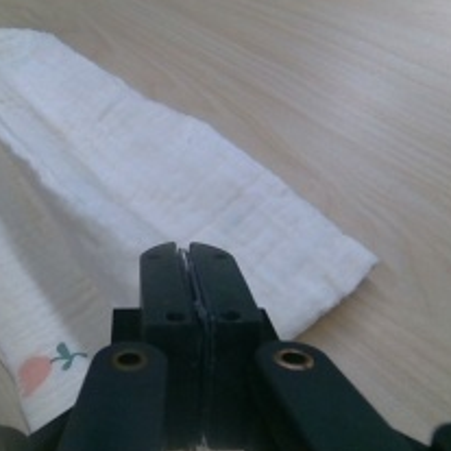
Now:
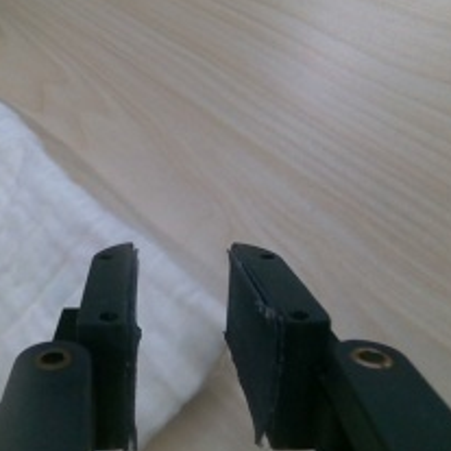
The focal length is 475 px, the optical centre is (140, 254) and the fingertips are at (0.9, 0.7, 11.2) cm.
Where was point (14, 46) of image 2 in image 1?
[121, 56]
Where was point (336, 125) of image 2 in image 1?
[409, 123]
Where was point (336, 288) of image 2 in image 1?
[423, 243]
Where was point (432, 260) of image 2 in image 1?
out of view
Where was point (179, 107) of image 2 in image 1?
[275, 108]
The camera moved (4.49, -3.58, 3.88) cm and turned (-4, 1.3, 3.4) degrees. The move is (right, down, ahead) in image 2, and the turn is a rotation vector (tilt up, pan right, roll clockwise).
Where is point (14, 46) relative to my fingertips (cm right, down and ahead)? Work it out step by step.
In image 1: (121, 56)
Lens distortion: small
With the camera's turn undone = (121, 56) rotated by (4, -1.3, -3.4) degrees = (96, 17)
Shift in x = 96 − 14 = 82 px
Pixels from centre = 96 − 140 = -44 px
Depth = (focal length × move right − pixels from centre × move ahead) / shift = (475 × 4.49 − (-44) × 3.88) / 82 = (2132.75 − (-170.72)) / 82 = 2303.47 / 82 = 28.1 cm
Right of the camera = (x − centre x) × depth / focal length = (14 − 140) × 28.1 / 475 = -7.5 cm
Down from the camera = (y − centre y) × depth / focal length = (46 − 254) × 28.1 / 475 = -12.3 cm
Offset = (right, down, depth) − fingertips = (-7.5, -12.3, 28.1) − (0.9, 0.7, 11.2) = (-8.4, -13.0, 16.9) cm
Between the fingers? no
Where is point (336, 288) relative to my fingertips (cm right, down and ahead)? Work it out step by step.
In image 1: (423, 243)
Lens distortion: small
With the camera's turn undone = (423, 243) rotated by (4, -1.3, -3.4) degrees = (408, 194)
Shift in y = 194 − 288 = -94 px
Pixels from centre = 194 − 254 = -60 px
Depth = (focal length × move down − pixels from centre × move ahead) / shift = (475 × (-3.58) − (-60) × 3.88) / (-94) = (-1700.5 − (-232.8)) / (-94) = -1467.7 / (-94) = 15.6 cm
Right of the camera = (x − centre x) × depth / focal length = (336 − 140) × 15.6 / 475 = 6.4 cm
Down from the camera = (y − centre y) × depth / focal length = (288 − 254) × 15.6 / 475 = 1.1 cm
Offset = (right, down, depth) − fingertips = (6.4, 1.1, 15.6) − (0.9, 0.7, 11.2) = (5.5, 0.4, 4.4) cm
Between the fingers? no
